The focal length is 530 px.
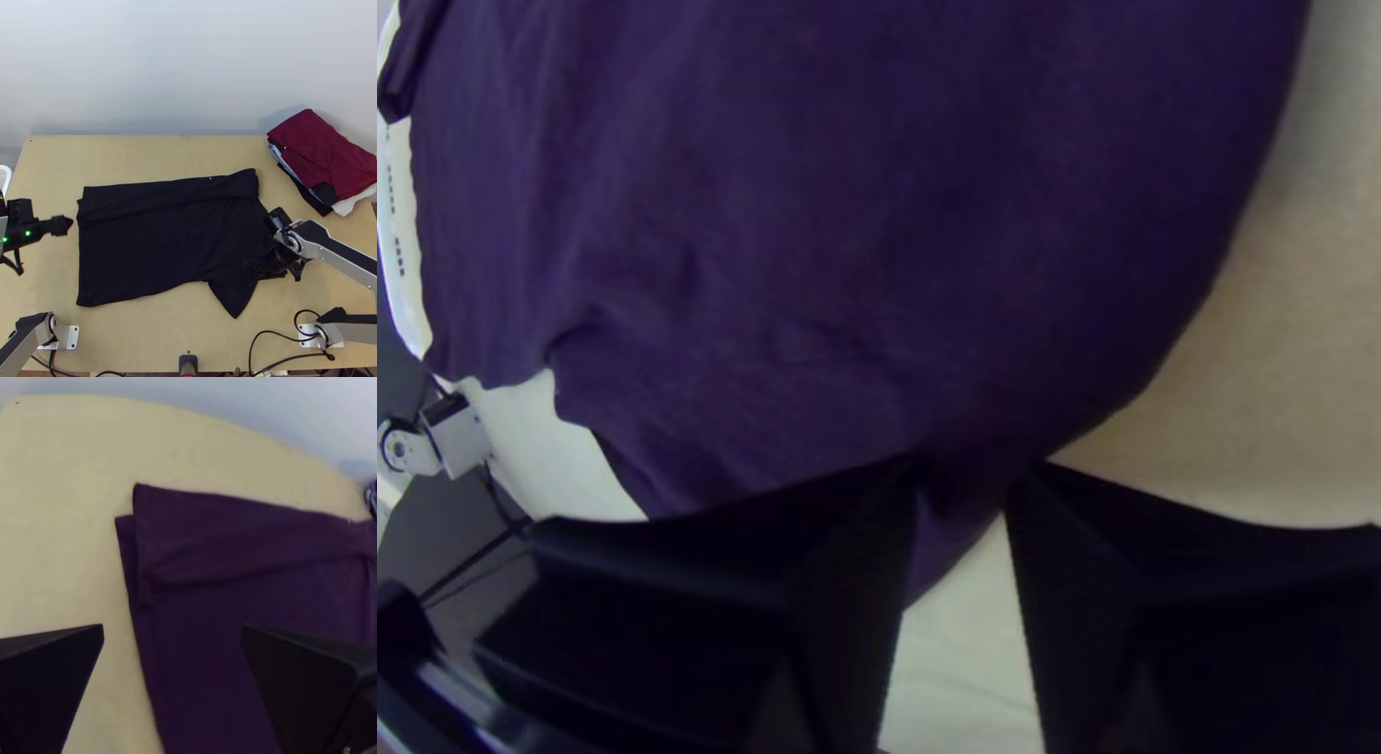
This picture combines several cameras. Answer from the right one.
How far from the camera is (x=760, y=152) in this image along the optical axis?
10.0 centimetres

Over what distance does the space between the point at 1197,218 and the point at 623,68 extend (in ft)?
0.474

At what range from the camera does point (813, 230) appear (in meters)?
0.101

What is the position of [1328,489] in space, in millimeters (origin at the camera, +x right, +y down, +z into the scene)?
(90, 26, 77)

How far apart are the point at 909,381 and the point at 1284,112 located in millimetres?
85

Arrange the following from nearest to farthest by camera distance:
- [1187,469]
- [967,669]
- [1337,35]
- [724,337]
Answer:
[1337,35], [1187,469], [724,337], [967,669]

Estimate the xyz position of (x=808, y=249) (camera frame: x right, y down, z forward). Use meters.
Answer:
(-0.015, -0.025, 0.103)

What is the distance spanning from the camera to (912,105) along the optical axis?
0.082 metres

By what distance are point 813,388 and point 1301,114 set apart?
0.364ft

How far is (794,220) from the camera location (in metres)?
0.102

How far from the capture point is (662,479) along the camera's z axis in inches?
6.31

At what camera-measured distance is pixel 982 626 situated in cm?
14.5

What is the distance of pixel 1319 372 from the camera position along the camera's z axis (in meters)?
0.070

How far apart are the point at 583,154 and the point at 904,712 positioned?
0.248 metres

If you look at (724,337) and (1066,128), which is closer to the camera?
(1066,128)

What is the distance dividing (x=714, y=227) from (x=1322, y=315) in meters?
0.126

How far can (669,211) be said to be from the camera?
119 millimetres

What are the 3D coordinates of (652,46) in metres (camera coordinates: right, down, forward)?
(-0.062, -0.080, 0.106)

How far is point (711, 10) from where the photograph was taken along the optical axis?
9.0 cm

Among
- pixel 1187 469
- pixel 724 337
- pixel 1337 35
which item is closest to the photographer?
pixel 1337 35

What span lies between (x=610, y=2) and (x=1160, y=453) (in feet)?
0.601

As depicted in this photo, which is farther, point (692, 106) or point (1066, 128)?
point (692, 106)

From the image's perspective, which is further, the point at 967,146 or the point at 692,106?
the point at 692,106
